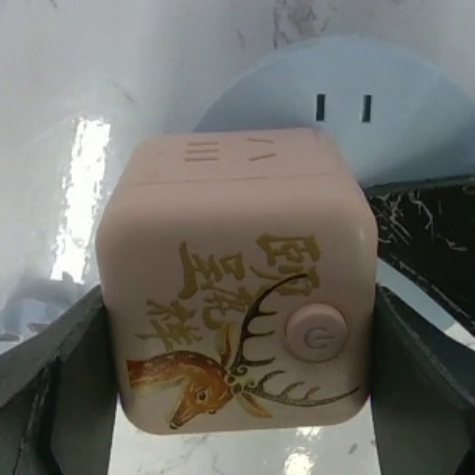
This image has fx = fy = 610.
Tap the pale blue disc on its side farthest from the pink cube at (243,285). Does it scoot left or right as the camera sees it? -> Left
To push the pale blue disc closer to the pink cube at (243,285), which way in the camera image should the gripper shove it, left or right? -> Left
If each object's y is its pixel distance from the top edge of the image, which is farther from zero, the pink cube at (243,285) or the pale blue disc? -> The pink cube
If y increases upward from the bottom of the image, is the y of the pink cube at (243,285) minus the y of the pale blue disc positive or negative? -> Negative
